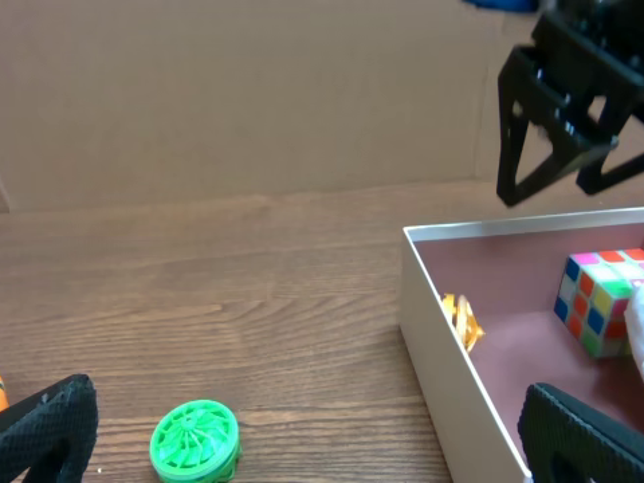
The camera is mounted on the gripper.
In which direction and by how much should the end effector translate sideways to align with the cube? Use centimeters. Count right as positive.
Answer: 20.9
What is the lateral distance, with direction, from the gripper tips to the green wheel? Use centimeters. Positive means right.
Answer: -6.6
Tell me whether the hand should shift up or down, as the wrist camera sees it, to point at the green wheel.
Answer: down
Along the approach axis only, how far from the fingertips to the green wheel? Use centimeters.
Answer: 10.1
